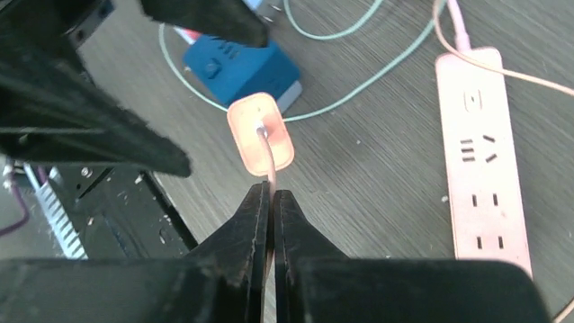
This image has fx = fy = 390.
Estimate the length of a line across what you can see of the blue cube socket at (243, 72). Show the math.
Real size ≈ 8.7 cm
Opposite edges: (190, 68), (298, 77)
Apparent size = √((298 - 190)² + (77 - 68)²) = 108 px
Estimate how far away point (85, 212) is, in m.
0.42
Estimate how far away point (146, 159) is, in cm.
16.1
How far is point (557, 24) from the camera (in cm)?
28.9
